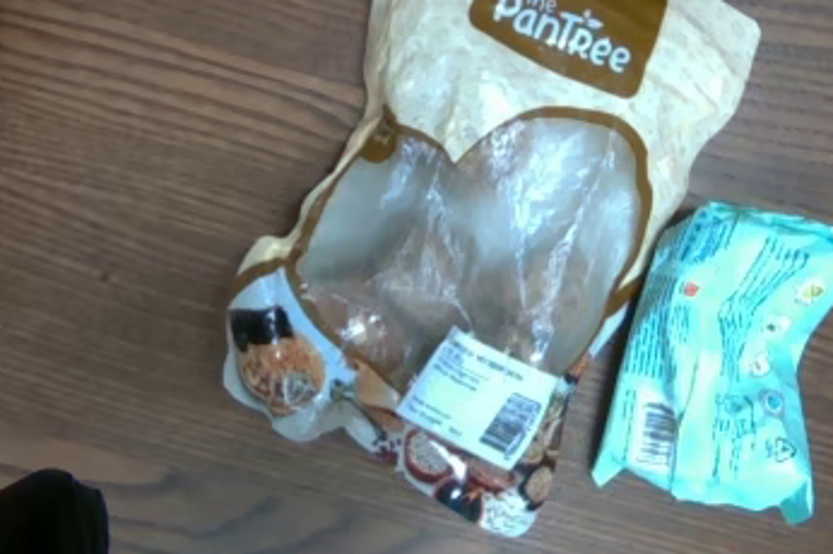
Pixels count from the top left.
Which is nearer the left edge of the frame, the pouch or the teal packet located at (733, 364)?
the pouch
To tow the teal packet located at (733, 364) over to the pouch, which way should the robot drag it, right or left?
left
